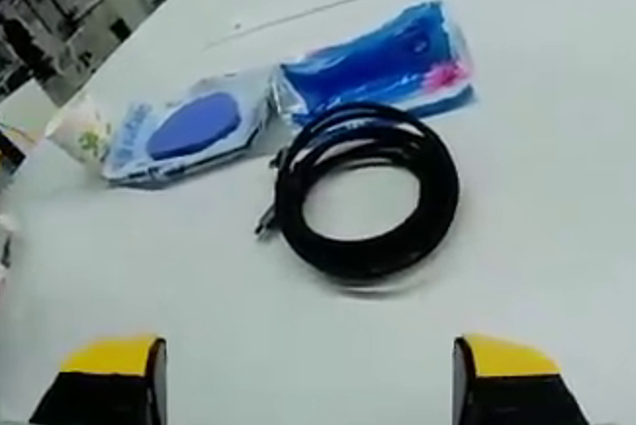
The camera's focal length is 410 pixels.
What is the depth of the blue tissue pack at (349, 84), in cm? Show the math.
True span ≈ 14.0 cm
Endpoints: (279, 108), (465, 46)
Span in the image = √((465 − 279)² + (108 − 46)²) = 196 px
Depth = focal length × true span / span in the image = 410 × 14.0 / 196 = 29.3 cm
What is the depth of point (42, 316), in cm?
30.5
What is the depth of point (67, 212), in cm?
41.9
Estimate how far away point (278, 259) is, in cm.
22.8
